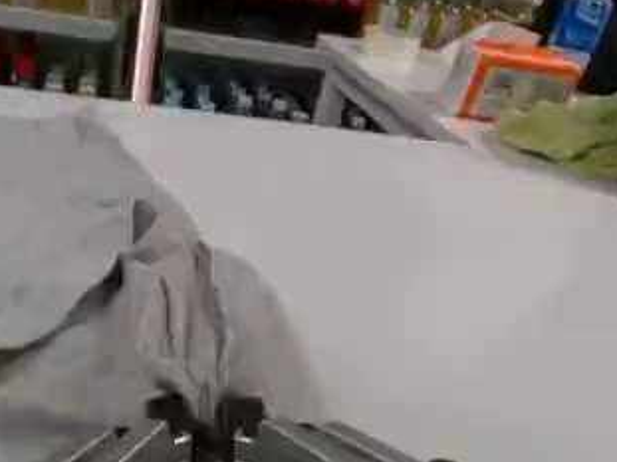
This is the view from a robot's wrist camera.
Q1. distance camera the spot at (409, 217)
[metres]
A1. about 0.569 metres

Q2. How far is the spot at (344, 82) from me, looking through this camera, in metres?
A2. about 1.243 metres

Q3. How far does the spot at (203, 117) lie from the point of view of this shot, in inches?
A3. about 26.5 inches

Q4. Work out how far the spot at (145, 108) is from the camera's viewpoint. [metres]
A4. about 0.656 metres

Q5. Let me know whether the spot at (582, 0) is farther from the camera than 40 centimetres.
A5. yes

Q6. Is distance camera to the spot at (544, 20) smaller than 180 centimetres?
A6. yes

